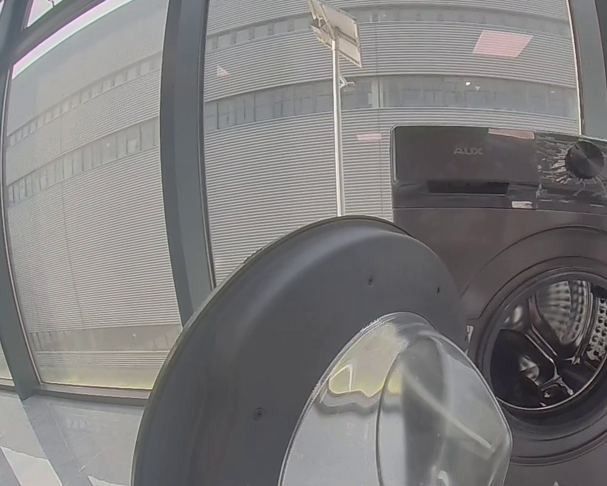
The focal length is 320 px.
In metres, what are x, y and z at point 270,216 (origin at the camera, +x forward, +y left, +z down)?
(1.214, 0.120, -0.096)

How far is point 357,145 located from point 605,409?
106.7cm

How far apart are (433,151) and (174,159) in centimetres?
98.2

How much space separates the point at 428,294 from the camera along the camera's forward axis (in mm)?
308

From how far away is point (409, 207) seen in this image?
0.450 meters

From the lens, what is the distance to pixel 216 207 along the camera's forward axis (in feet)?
4.191

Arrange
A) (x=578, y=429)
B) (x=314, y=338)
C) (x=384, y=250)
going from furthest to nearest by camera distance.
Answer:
(x=578, y=429)
(x=384, y=250)
(x=314, y=338)

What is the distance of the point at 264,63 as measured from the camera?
1.249 meters

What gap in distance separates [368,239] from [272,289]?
0.293 feet

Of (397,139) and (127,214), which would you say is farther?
(127,214)

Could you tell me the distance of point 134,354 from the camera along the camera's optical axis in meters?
1.401

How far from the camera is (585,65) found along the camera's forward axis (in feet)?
2.751

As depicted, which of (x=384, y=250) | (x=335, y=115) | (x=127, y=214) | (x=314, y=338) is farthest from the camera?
(x=127, y=214)

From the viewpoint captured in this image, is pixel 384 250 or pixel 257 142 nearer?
pixel 384 250

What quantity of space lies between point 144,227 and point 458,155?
122.3 cm

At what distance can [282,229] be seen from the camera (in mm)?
1203

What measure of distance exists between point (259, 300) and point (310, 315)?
1.39 inches

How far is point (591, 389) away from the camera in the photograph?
0.418 meters

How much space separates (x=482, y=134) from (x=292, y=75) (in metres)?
0.970

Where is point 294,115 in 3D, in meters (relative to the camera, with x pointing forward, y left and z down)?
(1.202, 0.046, -0.463)

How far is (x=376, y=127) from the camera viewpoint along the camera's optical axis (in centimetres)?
113.1

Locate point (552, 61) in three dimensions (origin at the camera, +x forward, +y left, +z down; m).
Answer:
(0.952, -0.862, -0.767)

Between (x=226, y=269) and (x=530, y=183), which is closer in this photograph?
(x=530, y=183)
